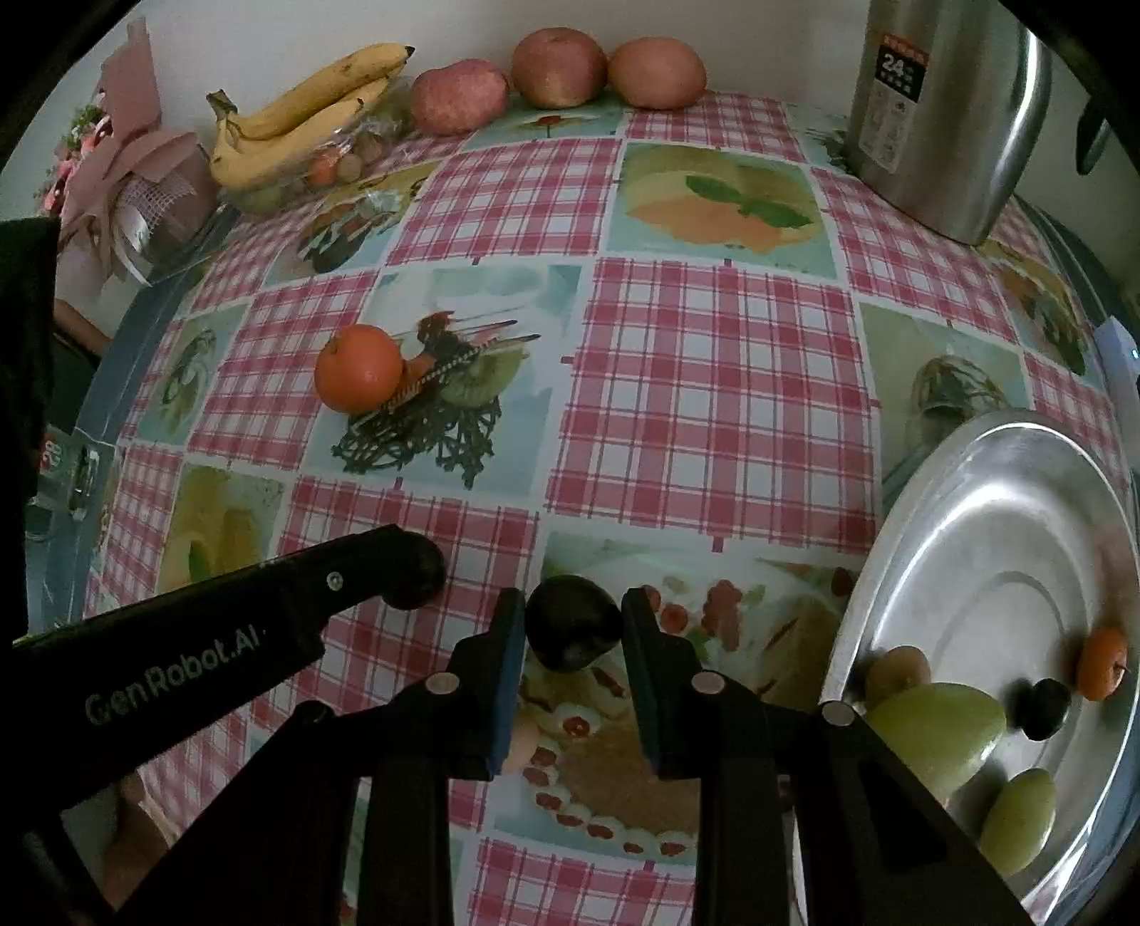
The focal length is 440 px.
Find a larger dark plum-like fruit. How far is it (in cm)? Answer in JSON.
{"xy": [570, 630], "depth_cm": 11.5}
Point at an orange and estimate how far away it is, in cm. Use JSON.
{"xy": [358, 367], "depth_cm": 15.5}
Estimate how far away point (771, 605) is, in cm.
13.1
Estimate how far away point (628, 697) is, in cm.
13.0
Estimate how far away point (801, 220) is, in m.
0.175
